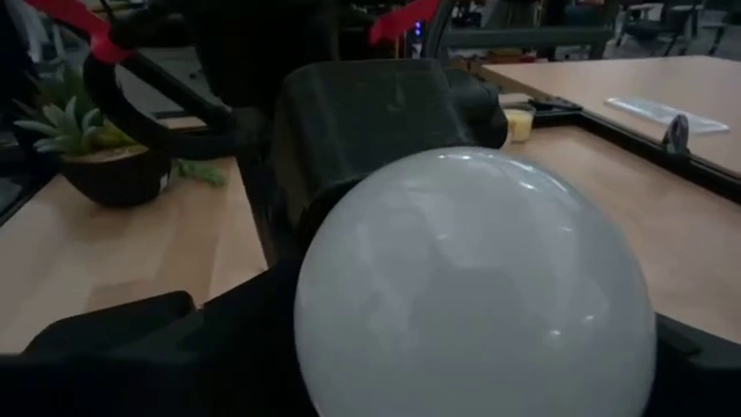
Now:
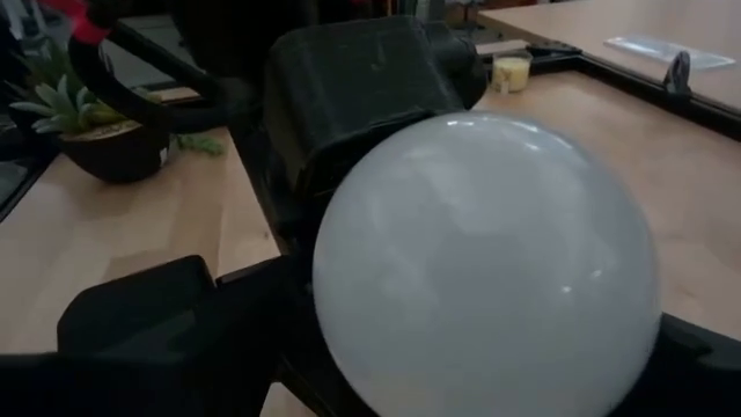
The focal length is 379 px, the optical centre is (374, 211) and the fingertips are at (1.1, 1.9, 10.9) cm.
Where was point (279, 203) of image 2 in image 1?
[278, 239]
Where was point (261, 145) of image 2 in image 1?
[266, 178]
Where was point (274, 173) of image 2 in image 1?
[276, 208]
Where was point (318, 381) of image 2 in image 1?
out of view
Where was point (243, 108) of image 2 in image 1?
[253, 138]
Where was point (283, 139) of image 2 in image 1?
[288, 174]
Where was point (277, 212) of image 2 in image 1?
[275, 249]
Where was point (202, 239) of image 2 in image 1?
[192, 273]
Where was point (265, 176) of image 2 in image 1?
[267, 211]
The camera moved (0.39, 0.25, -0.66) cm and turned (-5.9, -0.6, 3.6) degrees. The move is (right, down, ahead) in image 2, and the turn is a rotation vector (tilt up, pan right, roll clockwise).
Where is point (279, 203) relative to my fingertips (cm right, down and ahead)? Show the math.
Same point in image 1: (278, 239)
Lens distortion: small
Corrected for the turn = (278, 239) rotated by (5.9, 0.6, -3.6) degrees = (283, 206)
Parallax in x = 283 - 279 = 4 px, too small to triangulate
Depth: about 13.2 cm
Right of the camera = (x - centre x) * depth / focal length = (279 - 374) * 13.2 / 379 = -3.3 cm
Down from the camera = (y - centre y) * depth / focal length = (203 - 211) * 13.2 / 379 = -0.3 cm
Offset = (right, down, depth) - fingertips = (-3.3, -0.3, 13.2) - (1.1, 1.9, 10.9) = (-4.4, -2.2, 2.3) cm
If I closed now, would that point be between the fingertips? no
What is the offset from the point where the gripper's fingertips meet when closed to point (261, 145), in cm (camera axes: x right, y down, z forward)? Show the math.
Same point in image 1: (266, 178)
Lens distortion: small
Corrected for the turn = (266, 178) rotated by (5.9, 0.6, -3.6) degrees = (266, 145)
Parallax in x = 266 - 261 = 5 px, too small to triangulate
Depth: about 14.3 cm
Right of the camera = (x - centre x) * depth / focal length = (261 - 374) * 14.3 / 379 = -4.3 cm
Down from the camera = (y - centre y) * depth / focal length = (145 - 211) * 14.3 / 379 = -2.5 cm
Offset = (right, down, depth) - fingertips = (-4.3, -2.5, 14.3) - (1.1, 1.9, 10.9) = (-5.4, -4.4, 3.4) cm
If I closed now, would that point be between the fingertips? no
